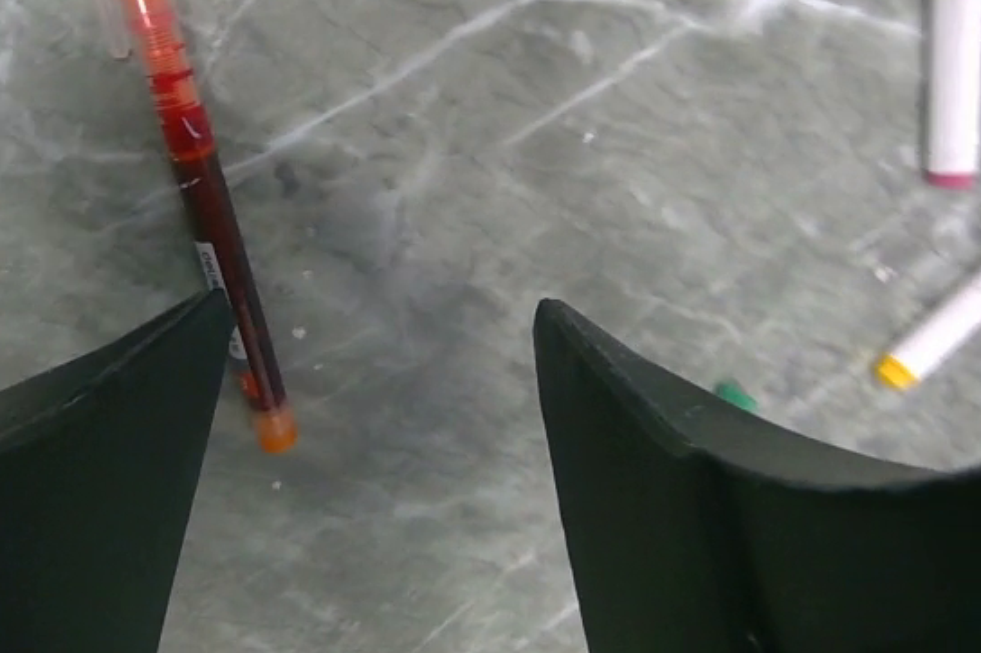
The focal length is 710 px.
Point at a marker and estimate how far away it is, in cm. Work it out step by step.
Position in the image: (916, 358)
Edge pixels: (927, 316), (957, 349)
Size in pixels = sqrt((957 - 927)**2 + (349 - 316)**2) = 45 px
Real size ~ 1.6 cm
Distance = focal length * real size / size in pixels = 710 * 1.6 / 45 = 25.2 cm
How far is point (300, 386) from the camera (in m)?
0.177
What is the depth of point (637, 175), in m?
0.194
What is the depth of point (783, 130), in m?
0.208
